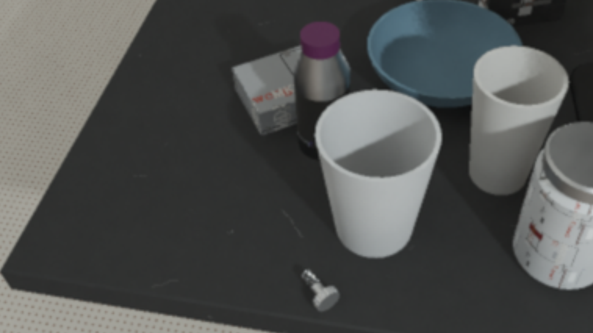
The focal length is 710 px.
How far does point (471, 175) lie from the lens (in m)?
0.585

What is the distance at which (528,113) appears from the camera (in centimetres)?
49.1

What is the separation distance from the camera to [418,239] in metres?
0.552

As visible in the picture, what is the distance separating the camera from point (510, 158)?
535 mm

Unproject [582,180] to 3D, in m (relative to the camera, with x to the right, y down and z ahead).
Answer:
(0.178, 0.009, 0.438)

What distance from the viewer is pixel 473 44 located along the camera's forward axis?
0.684 metres

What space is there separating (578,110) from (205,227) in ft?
1.113

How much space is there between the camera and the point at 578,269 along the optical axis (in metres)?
0.491

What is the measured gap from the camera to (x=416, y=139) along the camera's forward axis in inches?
20.27

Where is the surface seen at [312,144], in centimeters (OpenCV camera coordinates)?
(1.4, -1.9, 59.8)

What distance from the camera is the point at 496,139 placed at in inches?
20.60

